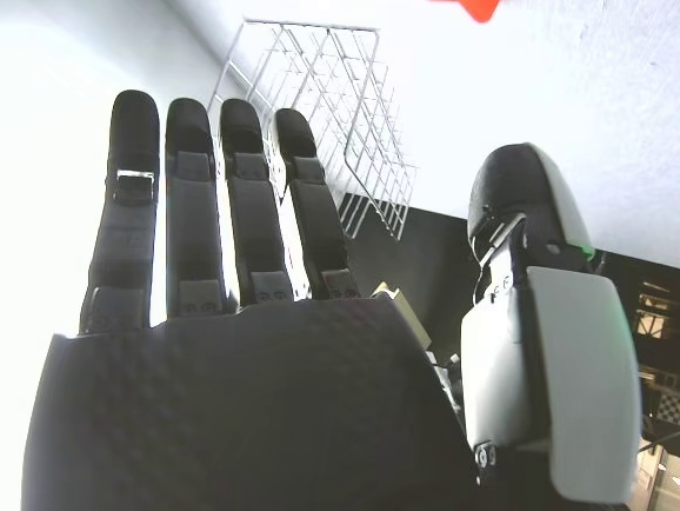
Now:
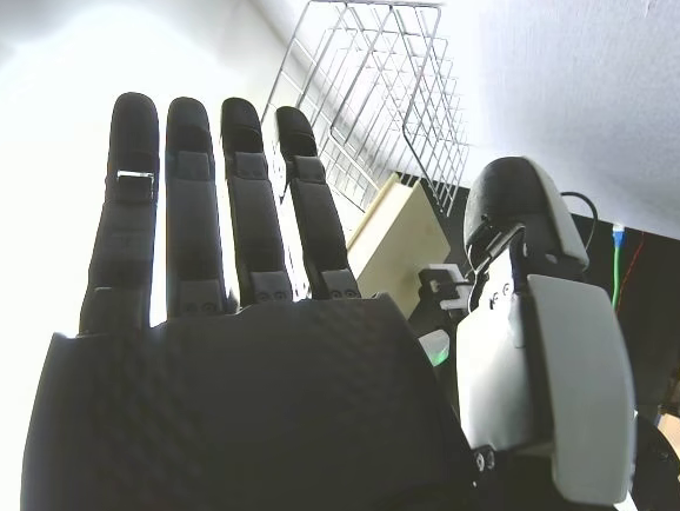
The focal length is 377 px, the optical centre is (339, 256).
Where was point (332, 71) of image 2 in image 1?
[272, 92]
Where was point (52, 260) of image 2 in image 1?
out of view
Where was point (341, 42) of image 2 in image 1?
[280, 64]
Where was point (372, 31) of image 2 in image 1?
[310, 53]
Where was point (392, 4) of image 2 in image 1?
[329, 27]
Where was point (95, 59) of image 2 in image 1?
out of view
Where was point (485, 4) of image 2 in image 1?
[422, 29]
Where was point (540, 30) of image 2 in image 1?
[478, 56]
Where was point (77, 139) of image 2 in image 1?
out of view
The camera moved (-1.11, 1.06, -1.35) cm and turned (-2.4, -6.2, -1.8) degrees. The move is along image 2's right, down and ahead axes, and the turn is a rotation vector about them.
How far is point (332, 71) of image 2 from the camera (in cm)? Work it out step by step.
Same point in image 1: (272, 92)
Lens distortion: small
Without the rotation = (272, 92) rotated by (2.4, 6.2, 1.8) degrees = (318, 74)
Shift in x = 318 − 332 = -14 px
Pixels from centre = 318 − 339 = -21 px
Depth = (focal length × move right − pixels from centre × move ahead) ÷ shift = (377 × (-1.11) − (-21) × (-1.35)) ÷ (-14) = (-418.47 − 28.35) ÷ (-14) = -446.82 ÷ (-14) = 31.9 cm
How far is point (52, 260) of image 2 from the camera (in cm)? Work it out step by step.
Same point in image 1: out of view, so can't triangulate
Estimated depth ≈ 21.3 cm
